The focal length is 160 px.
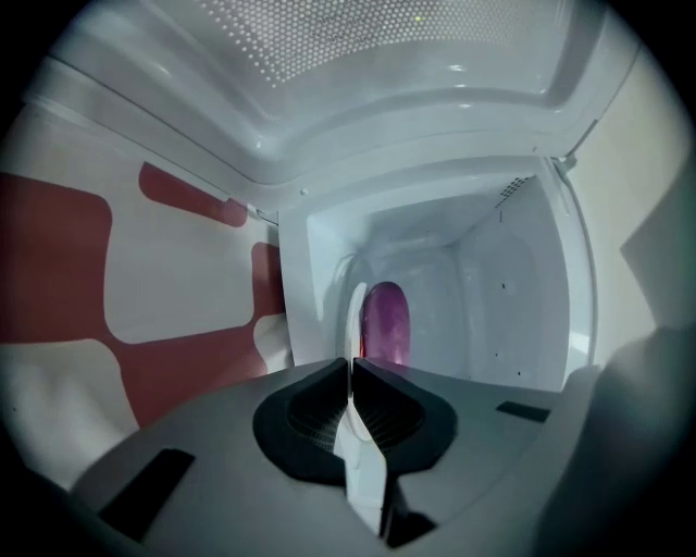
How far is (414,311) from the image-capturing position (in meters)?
0.32

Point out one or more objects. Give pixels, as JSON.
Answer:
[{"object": "plate", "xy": [356, 311]}]

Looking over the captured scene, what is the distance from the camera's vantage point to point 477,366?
0.24 metres

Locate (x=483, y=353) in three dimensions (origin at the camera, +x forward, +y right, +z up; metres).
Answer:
(0.224, 0.237, -0.132)

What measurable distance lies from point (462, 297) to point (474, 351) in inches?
4.30

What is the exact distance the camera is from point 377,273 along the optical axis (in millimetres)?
343

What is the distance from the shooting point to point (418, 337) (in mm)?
315

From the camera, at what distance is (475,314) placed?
0.25 metres

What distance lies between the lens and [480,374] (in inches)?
9.07

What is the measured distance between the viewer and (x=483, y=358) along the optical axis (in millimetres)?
224

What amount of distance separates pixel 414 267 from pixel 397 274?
4.0cm

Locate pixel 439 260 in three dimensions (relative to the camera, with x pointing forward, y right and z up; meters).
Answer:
(0.316, 0.192, 0.036)

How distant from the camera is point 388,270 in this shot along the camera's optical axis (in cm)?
34.5
